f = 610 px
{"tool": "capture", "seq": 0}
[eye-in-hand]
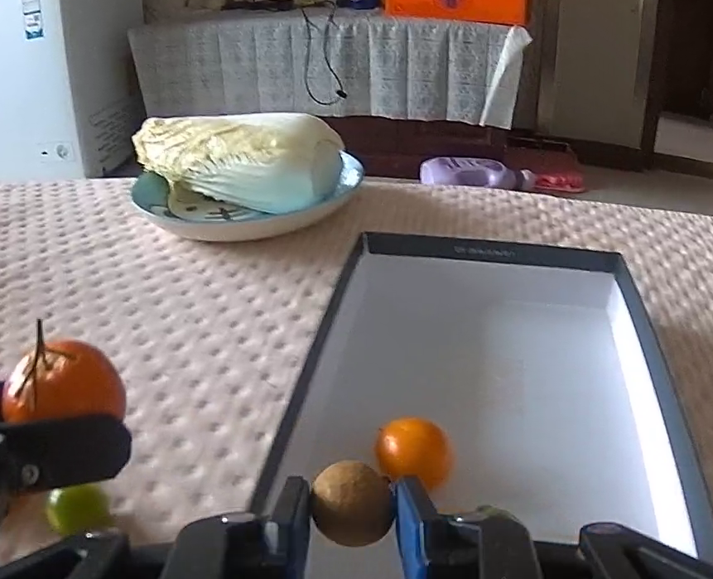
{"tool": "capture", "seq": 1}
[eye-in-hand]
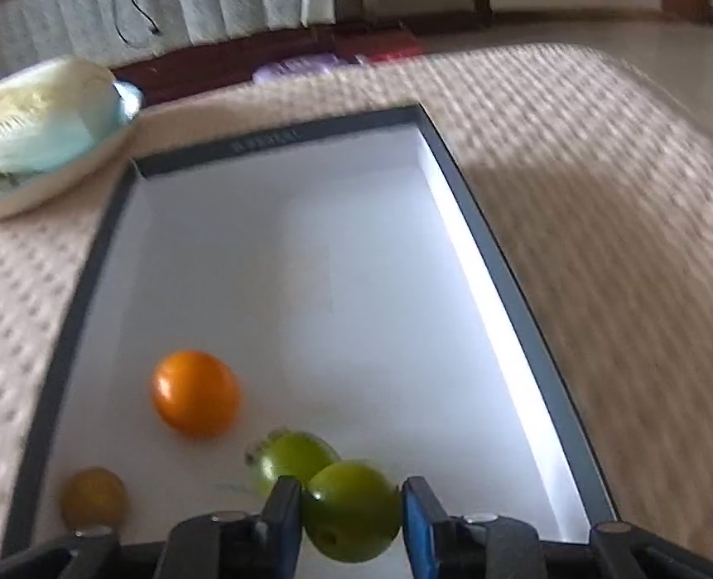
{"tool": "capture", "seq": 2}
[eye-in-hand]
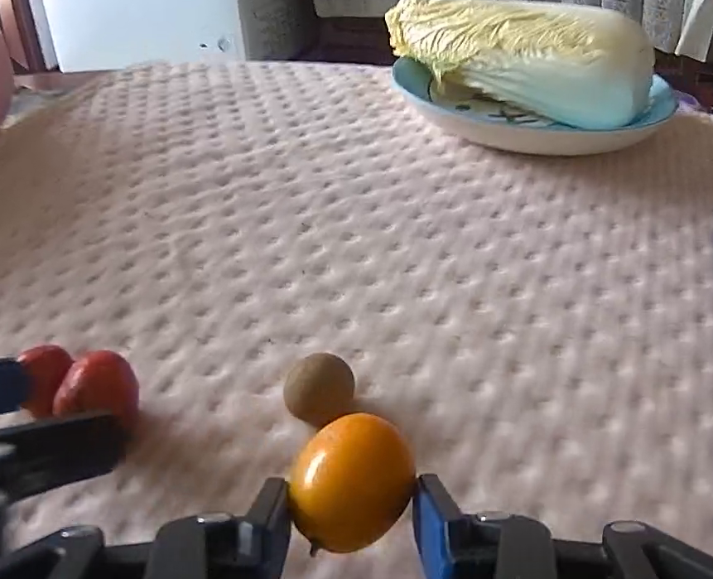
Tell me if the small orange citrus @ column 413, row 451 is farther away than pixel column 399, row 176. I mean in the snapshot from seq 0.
no
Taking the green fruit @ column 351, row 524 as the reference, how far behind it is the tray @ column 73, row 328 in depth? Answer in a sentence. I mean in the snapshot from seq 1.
It's 10.9 cm deeper.
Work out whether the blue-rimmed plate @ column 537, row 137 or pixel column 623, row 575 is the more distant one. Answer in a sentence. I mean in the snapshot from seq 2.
The blue-rimmed plate @ column 537, row 137 is the farther one.
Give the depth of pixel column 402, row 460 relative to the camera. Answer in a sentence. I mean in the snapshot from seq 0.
It's about 24.5 cm away.
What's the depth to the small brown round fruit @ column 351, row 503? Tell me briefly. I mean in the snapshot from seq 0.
13.1 cm from the camera.
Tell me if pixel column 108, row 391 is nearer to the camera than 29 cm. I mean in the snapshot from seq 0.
yes
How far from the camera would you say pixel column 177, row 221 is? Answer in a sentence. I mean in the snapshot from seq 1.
I'd estimate 34.1 cm.
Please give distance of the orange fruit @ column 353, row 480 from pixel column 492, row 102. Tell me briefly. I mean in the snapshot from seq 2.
Roughly 36.9 cm.
